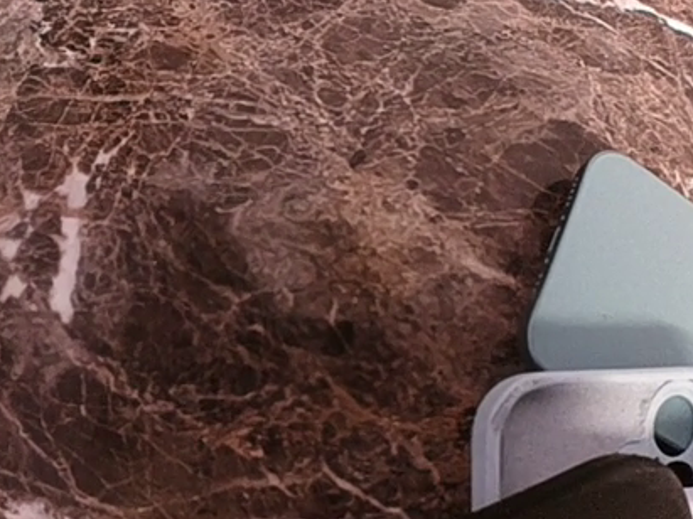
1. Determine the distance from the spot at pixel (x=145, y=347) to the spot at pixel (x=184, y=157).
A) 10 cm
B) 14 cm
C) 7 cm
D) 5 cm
D) 5 cm
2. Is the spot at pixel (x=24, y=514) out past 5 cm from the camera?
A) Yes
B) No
A) Yes
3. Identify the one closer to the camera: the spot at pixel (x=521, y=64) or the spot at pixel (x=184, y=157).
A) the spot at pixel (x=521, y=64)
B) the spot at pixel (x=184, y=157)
B) the spot at pixel (x=184, y=157)
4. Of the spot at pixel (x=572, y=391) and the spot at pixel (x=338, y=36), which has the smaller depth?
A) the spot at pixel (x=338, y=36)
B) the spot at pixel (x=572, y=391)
B) the spot at pixel (x=572, y=391)
